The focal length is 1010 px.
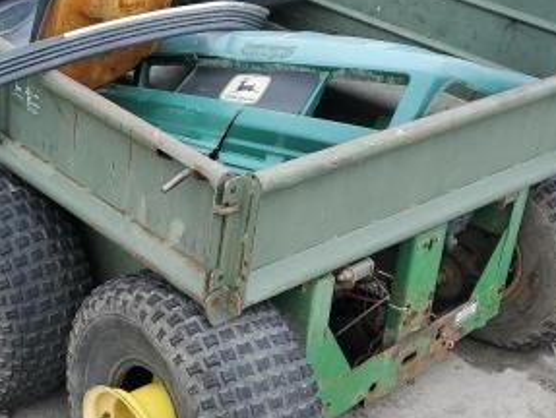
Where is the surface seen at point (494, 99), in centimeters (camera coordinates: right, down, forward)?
(55, -28, 272)

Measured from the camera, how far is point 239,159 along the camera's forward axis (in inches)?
117

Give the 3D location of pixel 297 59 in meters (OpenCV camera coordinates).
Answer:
(0.05, -0.45, 3.09)

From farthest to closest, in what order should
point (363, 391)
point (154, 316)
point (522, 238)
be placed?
point (522, 238) → point (363, 391) → point (154, 316)

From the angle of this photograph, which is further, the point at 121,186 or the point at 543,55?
the point at 543,55

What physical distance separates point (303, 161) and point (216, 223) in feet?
0.76

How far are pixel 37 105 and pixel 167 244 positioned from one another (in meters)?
0.62

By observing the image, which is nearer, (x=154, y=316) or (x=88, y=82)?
(x=154, y=316)

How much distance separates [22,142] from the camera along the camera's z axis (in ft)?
9.22

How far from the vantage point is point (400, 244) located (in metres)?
2.78

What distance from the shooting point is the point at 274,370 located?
2.35 meters

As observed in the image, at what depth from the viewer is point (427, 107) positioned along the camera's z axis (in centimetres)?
297

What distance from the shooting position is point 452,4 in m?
3.63

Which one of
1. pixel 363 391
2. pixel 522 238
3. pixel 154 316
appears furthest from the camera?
pixel 522 238

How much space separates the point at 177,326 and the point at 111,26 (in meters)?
0.92

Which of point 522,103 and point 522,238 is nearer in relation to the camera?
point 522,103

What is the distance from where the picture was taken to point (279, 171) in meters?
2.16

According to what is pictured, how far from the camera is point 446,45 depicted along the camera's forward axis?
12.1ft

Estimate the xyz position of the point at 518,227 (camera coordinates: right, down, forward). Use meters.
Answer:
(0.73, 0.06, 3.23)

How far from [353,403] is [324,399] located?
0.51 ft

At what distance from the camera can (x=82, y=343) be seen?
8.63 feet

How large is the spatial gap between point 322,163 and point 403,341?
34.6 inches

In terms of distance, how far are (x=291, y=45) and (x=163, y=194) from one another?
98 centimetres
